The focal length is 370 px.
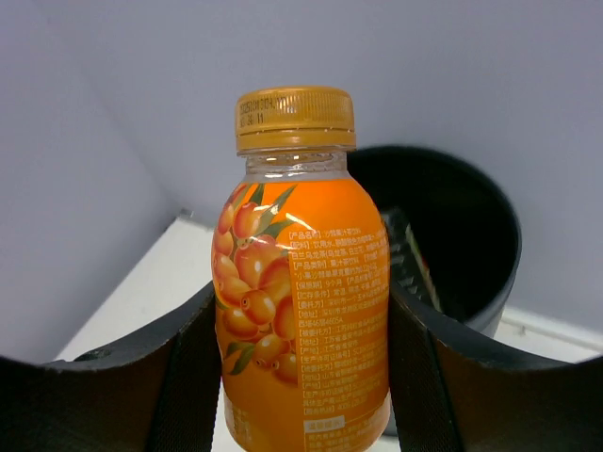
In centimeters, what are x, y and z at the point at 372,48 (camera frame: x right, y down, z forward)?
(6.2, -17.9, 35.9)

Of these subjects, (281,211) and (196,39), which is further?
(196,39)

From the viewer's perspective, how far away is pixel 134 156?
714 millimetres

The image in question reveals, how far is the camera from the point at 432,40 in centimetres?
32.6

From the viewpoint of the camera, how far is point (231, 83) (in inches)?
19.20

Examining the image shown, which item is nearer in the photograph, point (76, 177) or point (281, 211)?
point (281, 211)

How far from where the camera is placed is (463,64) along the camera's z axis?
329 mm

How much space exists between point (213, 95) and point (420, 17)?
1.020 ft

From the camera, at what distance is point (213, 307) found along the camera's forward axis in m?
0.11

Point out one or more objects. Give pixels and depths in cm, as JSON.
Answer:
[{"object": "bin", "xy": [452, 236], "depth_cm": 41.2}, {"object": "orange bottle", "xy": [301, 283], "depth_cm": 9.5}]

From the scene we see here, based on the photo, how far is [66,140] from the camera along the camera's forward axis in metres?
0.60

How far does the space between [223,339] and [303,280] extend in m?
0.02

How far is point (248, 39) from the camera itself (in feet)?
1.38

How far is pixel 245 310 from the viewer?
0.340 feet

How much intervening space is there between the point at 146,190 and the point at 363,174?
0.53 metres

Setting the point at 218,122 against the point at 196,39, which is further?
the point at 218,122

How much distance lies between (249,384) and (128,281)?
0.68 meters

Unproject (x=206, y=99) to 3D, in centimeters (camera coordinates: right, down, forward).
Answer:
(-14.9, -19.3, 53.6)
